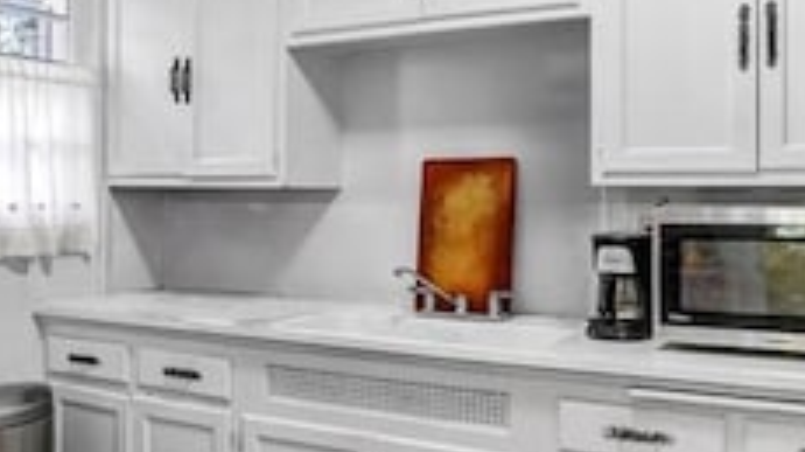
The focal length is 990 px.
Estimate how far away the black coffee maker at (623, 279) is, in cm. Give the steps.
Endpoints: (619, 232), (619, 340)
Real span ≈ 27.4 cm
Span in pixels = 340 - 232 = 108 px
Distance = focal length · real span / span in pixels = 990 · 27.4 / 108 = 251.2 cm
